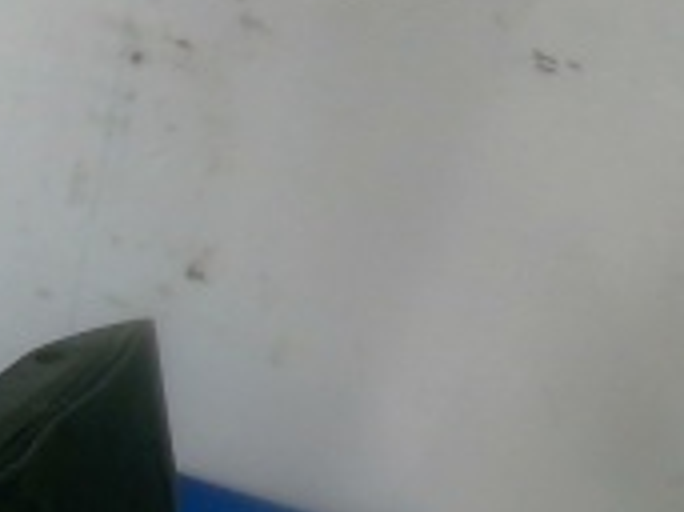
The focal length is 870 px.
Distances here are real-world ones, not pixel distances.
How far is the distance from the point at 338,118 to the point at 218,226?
0.058 meters

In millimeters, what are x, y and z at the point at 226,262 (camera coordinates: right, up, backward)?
(-40, -3, -324)

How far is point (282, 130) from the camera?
310 millimetres

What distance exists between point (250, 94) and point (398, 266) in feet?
0.253

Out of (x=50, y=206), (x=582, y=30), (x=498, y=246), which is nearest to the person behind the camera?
(x=582, y=30)

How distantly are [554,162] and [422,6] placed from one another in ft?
0.222

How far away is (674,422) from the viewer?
310mm

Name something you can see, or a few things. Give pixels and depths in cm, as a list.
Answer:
- sheet (434, 210): 30.7 cm

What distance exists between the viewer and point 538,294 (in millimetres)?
308

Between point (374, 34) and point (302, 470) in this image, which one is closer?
point (374, 34)

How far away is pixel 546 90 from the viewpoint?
0.291 m

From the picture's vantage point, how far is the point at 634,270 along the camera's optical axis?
0.300m

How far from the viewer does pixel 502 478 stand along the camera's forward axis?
0.327m

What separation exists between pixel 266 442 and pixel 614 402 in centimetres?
13.4

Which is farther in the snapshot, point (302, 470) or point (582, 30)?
point (302, 470)

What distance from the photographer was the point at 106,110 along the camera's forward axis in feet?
1.044

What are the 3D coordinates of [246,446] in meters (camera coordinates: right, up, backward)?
(-0.036, -0.074, -0.341)

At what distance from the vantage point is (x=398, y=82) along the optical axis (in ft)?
0.981
